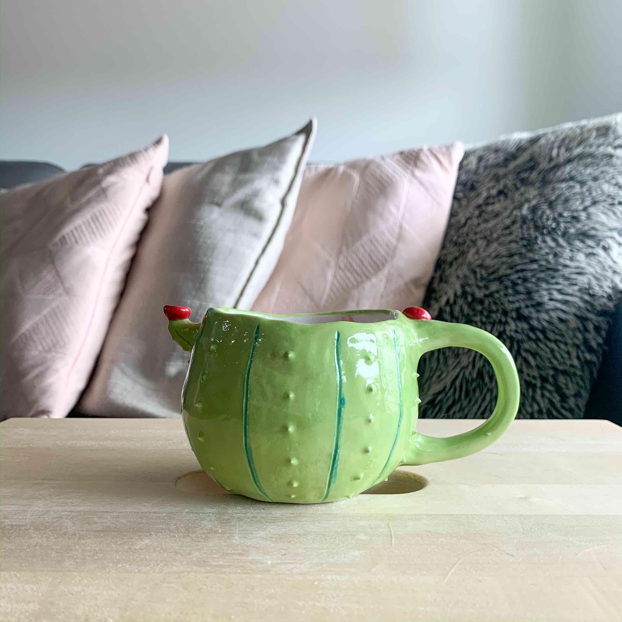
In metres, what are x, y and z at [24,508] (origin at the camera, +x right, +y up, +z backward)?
(-0.18, -0.12, -0.38)

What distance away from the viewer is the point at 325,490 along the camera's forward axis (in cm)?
36

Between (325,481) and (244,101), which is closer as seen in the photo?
(325,481)

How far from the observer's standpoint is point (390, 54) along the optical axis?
2039mm

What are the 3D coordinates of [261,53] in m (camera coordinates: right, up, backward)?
(-0.17, 0.88, -2.09)

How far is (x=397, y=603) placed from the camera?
0.87 ft

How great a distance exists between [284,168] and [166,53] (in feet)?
4.38

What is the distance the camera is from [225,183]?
3.41 ft

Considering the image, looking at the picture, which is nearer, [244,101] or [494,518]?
[494,518]

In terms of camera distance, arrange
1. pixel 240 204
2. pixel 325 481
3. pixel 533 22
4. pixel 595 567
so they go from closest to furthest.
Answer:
pixel 595 567
pixel 325 481
pixel 240 204
pixel 533 22

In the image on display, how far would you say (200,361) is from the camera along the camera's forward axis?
376 millimetres

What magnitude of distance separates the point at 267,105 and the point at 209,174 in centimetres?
115

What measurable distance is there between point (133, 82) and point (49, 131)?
35 cm

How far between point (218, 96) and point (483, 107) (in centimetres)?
90

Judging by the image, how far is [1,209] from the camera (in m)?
1.12

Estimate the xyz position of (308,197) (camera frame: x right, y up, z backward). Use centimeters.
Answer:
(0, 21, -114)

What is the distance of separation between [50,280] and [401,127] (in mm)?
1432

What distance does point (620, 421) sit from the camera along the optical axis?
0.76 meters

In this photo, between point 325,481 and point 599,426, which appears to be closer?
point 325,481

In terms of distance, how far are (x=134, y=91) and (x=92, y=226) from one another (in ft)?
4.42

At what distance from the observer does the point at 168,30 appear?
211cm

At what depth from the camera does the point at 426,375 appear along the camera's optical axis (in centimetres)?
91

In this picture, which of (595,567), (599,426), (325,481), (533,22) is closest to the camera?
(595,567)
